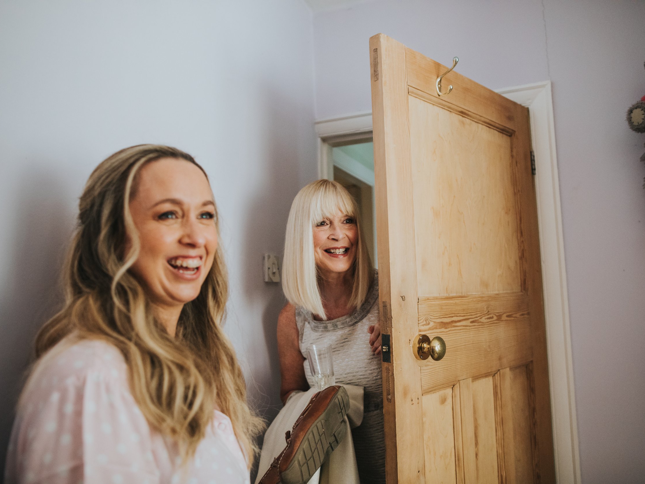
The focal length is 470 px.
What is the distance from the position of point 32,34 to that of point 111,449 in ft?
2.75

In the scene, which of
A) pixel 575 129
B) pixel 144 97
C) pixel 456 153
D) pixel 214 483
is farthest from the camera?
pixel 575 129

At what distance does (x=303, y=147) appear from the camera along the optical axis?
228 centimetres

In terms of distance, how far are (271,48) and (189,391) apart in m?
1.66

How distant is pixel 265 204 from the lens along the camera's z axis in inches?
75.3

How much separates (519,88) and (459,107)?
56 centimetres

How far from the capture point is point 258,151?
1890mm

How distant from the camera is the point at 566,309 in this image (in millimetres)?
1914

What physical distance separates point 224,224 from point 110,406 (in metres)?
0.98

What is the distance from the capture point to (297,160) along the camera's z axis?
2202 millimetres

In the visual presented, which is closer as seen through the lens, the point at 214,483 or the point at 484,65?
the point at 214,483

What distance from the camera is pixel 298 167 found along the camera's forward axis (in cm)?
221

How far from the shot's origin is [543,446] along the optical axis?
182 cm

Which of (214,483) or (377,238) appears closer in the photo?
(214,483)

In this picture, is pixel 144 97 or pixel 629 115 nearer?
pixel 144 97

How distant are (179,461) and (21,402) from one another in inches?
9.8

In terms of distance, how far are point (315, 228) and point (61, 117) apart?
0.89 m

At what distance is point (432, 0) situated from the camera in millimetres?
2224

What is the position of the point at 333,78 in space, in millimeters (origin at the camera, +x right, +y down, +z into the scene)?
(57, -835, 2380)

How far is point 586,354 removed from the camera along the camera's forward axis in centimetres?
188

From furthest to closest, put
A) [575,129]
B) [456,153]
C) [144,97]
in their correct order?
[575,129], [456,153], [144,97]

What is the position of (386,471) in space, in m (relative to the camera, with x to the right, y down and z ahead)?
(0.18, 0.64, 1.29)

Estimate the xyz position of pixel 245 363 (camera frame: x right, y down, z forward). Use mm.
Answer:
(-276, 437, 1688)
